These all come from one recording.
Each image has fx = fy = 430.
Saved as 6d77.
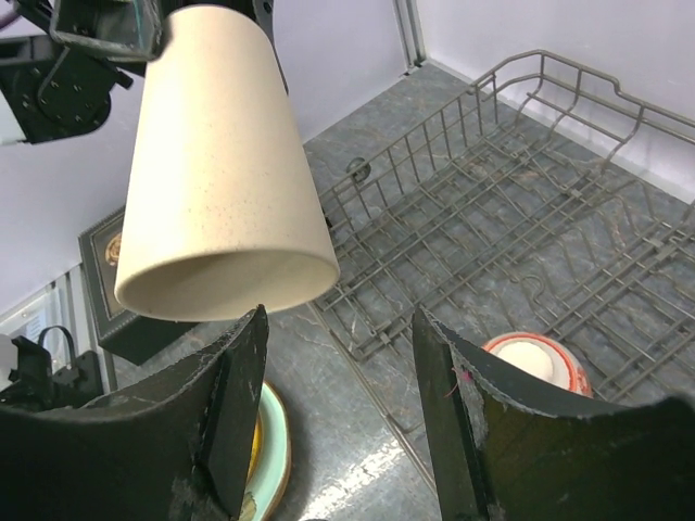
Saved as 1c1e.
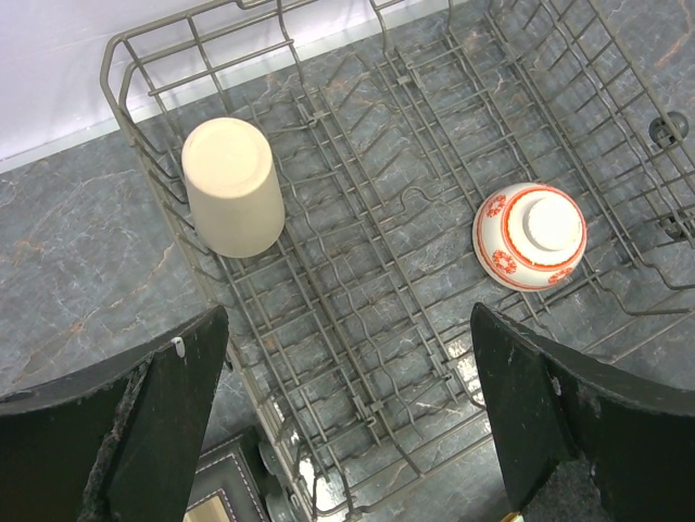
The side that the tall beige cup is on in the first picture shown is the left.
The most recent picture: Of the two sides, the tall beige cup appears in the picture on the left.
